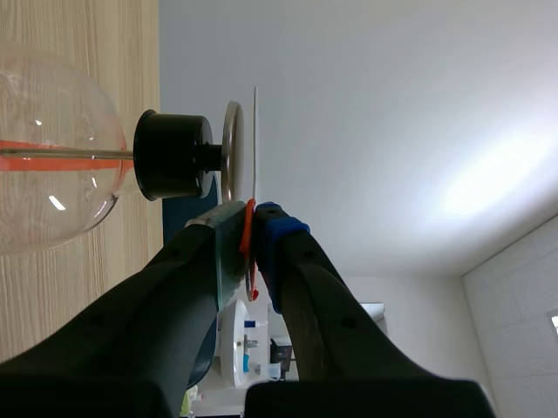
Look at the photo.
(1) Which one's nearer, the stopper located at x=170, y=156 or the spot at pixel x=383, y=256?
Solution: The stopper located at x=170, y=156 is nearer.
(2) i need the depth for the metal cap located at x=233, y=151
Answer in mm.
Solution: It's about 132 millimeters away.
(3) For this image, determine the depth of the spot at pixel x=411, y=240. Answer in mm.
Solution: About 2212 millimeters from the camera.
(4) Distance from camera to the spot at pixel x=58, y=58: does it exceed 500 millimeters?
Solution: no
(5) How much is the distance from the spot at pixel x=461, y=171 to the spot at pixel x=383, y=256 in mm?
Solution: Around 1039 millimeters.
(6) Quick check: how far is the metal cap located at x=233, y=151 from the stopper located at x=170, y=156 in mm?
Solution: They're about 26 millimeters apart.
